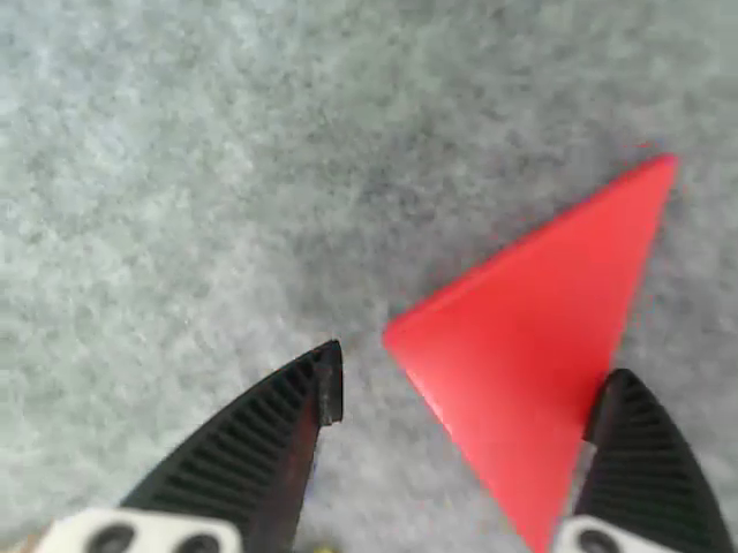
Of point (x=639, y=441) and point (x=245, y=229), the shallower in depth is point (x=639, y=441).
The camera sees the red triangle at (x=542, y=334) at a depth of 4.3 inches.
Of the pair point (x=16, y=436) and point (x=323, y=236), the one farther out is point (x=16, y=436).
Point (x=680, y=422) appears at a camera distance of 4.8 inches.
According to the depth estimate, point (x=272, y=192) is 4.5 inches from the camera.
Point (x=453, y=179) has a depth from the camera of 4.4 inches.
